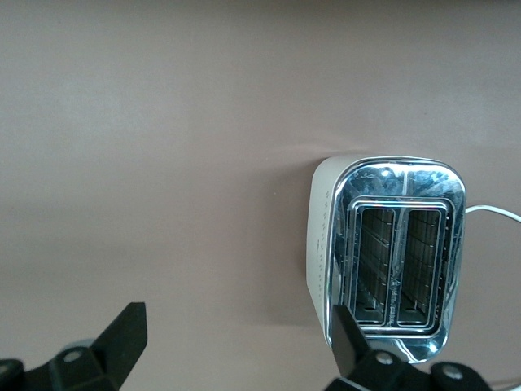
Lining the jaws up with the cream toaster at 400,183 requires a translation of 161 millimeters right and 53 millimeters up.
The distance between the lens and the cream toaster at 400,183 is 339 millimeters.
